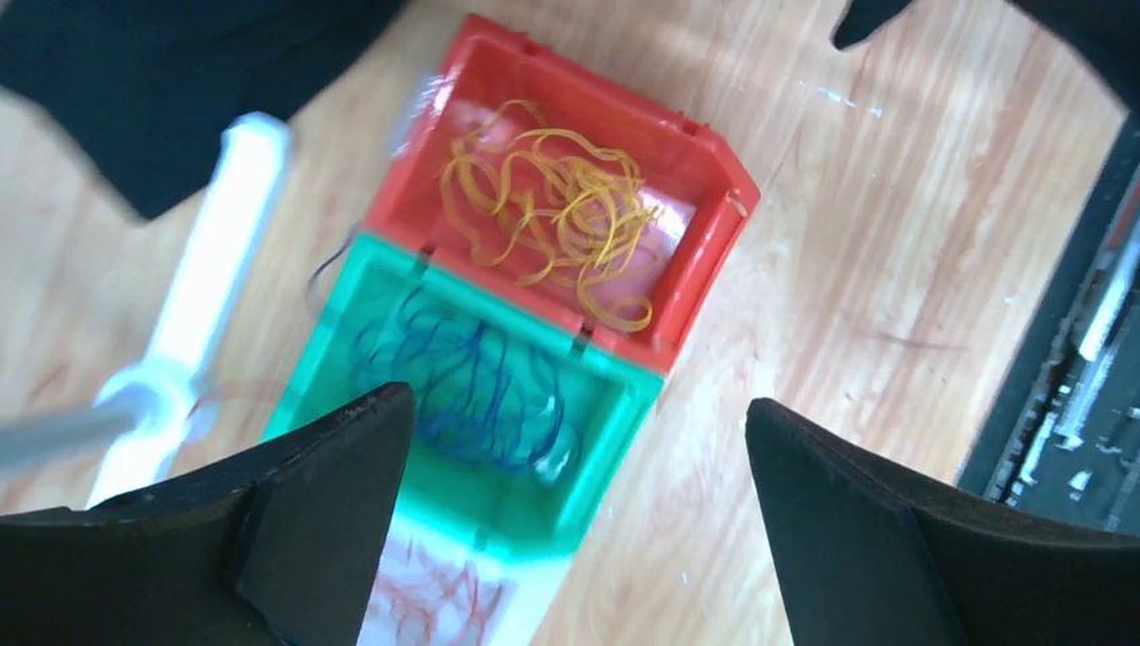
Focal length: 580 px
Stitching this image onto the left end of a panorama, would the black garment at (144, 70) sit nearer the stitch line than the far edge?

no

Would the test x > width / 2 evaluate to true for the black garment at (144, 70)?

no

